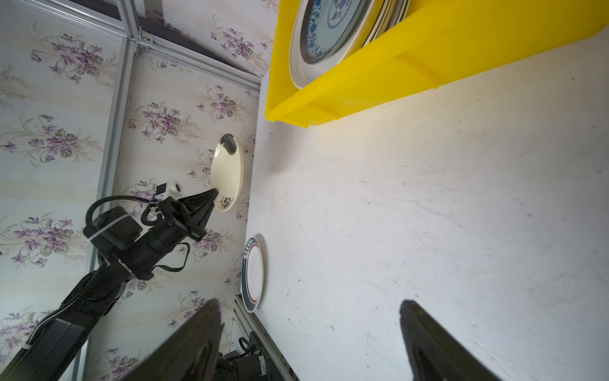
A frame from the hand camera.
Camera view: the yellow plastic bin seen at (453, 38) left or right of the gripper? Right, that's it.
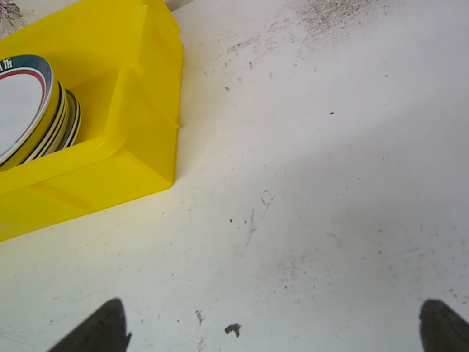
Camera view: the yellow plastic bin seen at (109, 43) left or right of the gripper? Left, that's it.
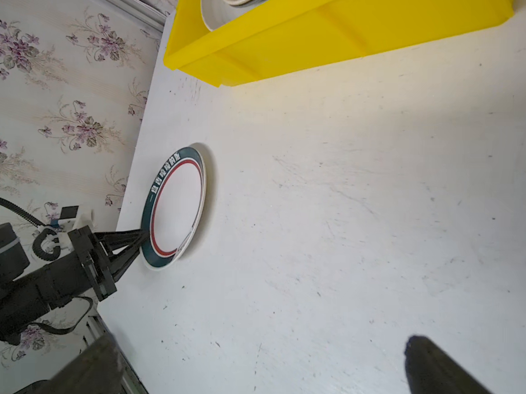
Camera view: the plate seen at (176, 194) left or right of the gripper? Left, that's it.
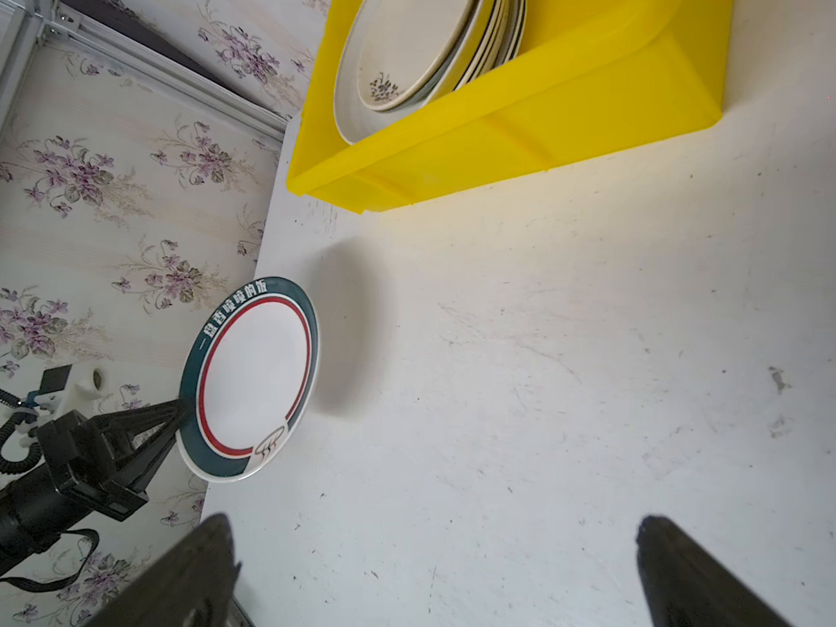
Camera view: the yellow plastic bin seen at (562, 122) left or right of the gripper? Right, that's it.
